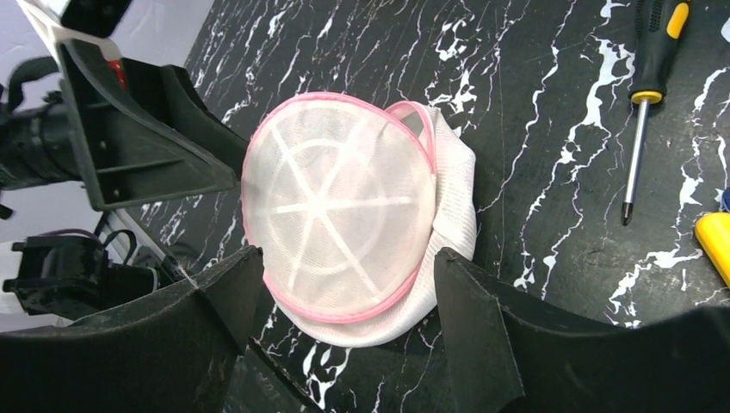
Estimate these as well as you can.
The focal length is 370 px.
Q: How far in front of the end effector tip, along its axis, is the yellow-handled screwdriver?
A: 13.0 centimeters.
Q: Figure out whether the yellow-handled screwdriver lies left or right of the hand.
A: Right.
